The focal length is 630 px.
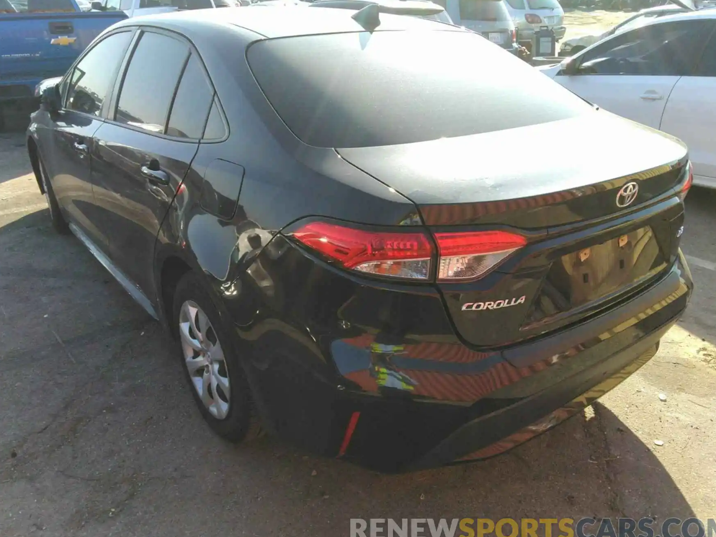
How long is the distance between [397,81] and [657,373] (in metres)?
1.98

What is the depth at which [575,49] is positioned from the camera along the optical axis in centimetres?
1128

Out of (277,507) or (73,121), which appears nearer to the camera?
(277,507)

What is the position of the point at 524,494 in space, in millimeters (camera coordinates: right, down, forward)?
(646, 876, 2448)

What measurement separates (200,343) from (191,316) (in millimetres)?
119

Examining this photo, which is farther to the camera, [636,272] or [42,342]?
[42,342]

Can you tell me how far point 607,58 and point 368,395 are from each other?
498cm

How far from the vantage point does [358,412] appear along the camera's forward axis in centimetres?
187

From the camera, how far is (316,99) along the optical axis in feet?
7.40

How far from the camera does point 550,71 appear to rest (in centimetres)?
638

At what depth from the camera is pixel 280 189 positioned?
78.9 inches

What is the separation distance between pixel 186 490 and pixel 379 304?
1.28m

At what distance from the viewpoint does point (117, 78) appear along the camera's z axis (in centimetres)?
332

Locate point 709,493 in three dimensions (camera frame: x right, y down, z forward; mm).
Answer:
(1353, 867, 2426)

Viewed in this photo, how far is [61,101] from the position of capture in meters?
4.11

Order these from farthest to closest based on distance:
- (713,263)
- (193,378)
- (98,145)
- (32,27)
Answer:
(32,27), (713,263), (98,145), (193,378)

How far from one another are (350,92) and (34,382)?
7.23 ft

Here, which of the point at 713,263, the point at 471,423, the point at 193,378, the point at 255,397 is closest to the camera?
the point at 471,423

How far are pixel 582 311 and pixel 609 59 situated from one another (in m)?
4.42

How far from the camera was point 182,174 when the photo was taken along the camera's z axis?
250 cm

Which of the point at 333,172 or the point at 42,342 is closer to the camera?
the point at 333,172

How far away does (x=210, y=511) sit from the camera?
2.39 m

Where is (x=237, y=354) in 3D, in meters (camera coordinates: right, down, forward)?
(-0.43, 0.31, 2.26)
